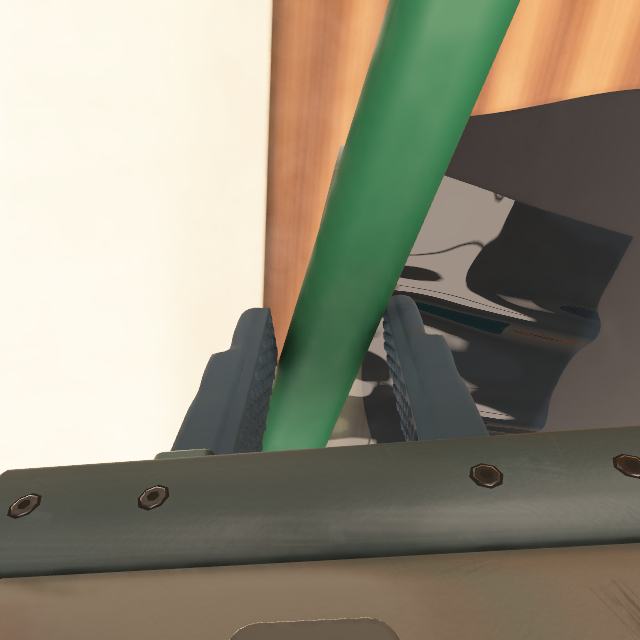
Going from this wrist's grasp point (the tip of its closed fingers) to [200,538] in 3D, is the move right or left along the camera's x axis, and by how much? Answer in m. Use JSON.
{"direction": "left", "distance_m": 0.020}

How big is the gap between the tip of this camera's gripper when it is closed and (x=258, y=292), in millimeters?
181

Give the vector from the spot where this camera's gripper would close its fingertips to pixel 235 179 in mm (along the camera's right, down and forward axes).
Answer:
(-59, -95, 140)

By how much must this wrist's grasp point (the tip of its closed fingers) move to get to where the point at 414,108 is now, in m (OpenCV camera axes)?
(0.019, -0.052, -0.056)

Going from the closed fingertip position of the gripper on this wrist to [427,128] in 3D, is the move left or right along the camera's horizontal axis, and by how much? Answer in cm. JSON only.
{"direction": "right", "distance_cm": 2.3}

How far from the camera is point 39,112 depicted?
287 millimetres

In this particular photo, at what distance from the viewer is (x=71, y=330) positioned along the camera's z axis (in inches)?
13.79

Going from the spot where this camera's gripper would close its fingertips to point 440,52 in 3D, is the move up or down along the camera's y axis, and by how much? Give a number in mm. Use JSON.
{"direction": "up", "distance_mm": 61}

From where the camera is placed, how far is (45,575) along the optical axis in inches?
2.49

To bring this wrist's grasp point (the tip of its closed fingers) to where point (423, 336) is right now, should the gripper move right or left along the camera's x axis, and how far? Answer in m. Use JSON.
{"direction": "right", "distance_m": 0.026}

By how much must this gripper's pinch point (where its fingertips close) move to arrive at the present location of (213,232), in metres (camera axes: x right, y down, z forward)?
(-0.077, -0.063, 0.155)

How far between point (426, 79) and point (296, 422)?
11.4 centimetres

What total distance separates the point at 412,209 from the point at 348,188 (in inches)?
0.70

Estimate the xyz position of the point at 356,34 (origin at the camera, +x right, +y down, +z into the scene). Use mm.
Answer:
(22, -173, 279)

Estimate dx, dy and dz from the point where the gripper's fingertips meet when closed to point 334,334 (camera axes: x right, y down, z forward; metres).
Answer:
(0.001, 0.002, -0.021)

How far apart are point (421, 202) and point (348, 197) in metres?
0.019

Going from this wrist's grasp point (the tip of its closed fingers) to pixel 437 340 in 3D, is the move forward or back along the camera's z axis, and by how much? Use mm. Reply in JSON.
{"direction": "back", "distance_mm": 37}

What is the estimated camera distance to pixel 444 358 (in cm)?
11.9

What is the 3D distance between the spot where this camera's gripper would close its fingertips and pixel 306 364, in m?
0.019

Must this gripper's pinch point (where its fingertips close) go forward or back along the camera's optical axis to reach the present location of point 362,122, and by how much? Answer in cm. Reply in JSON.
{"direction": "back", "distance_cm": 5.0}
